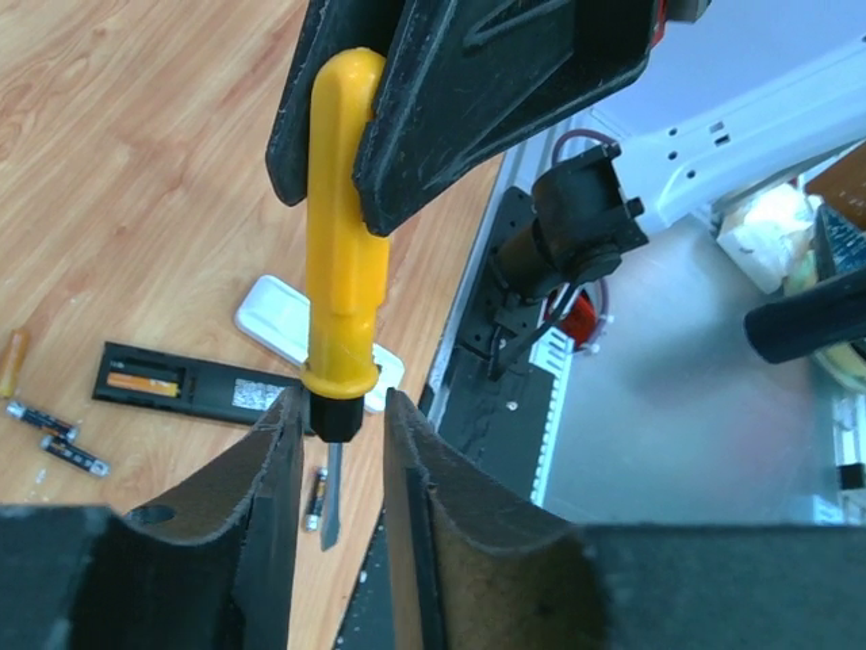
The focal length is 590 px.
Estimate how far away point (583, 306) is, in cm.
57.3
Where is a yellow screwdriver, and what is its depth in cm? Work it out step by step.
Location: (344, 270)
Edge pixels: (309, 297), (384, 299)
Size in pixels = √((384 − 309)² + (299 − 297)²) = 75 px
Physical size ≈ 1.6 cm
Distance from the camera = focal length × physical size / size in pixels = 590 × 1.6 / 75 = 12.6 cm
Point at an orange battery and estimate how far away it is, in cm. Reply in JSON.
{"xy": [8, 364], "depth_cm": 35.3}
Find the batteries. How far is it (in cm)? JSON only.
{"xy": [75, 458], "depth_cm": 34.9}
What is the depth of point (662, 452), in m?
0.56
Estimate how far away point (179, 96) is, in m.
0.48
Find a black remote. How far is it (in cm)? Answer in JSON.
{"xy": [213, 390], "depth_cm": 39.1}
